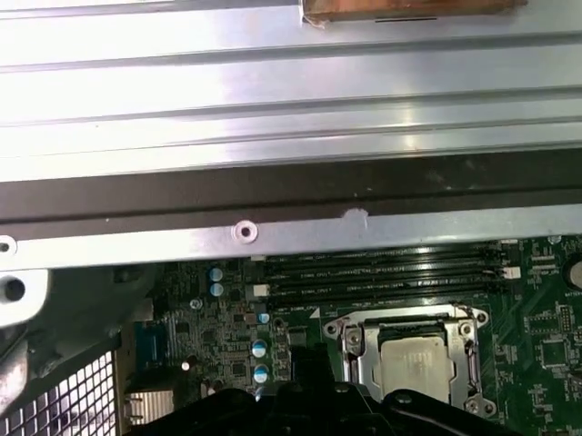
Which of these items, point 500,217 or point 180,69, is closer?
point 500,217

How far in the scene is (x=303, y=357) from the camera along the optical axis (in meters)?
0.14

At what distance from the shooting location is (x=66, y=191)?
0.07 meters

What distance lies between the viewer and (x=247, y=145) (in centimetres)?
25.5

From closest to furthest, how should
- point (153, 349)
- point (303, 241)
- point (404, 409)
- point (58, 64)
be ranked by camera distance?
point (303, 241)
point (404, 409)
point (153, 349)
point (58, 64)

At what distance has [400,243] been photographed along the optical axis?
75 mm

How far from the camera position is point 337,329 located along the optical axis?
8.65 inches

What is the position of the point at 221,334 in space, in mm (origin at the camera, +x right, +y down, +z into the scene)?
(-41, 69, 219)

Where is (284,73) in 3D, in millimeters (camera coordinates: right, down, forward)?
(-4, -105, 254)

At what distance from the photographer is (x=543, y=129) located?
0.26m

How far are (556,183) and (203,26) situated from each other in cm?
24.8

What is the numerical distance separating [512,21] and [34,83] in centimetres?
34.2

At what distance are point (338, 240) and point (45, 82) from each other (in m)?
0.27

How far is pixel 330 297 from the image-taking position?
220 mm

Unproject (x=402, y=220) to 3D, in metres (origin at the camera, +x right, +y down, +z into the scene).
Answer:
(0.024, 0.000, 0.075)

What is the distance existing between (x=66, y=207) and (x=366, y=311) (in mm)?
184

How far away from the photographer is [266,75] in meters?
0.25

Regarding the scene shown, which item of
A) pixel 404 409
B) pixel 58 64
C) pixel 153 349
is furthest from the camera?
pixel 58 64

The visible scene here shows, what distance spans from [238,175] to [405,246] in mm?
38

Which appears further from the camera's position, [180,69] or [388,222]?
[180,69]

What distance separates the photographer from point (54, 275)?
0.08 m

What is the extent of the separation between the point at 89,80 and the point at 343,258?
0.21 meters

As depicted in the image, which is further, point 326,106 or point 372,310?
point 326,106
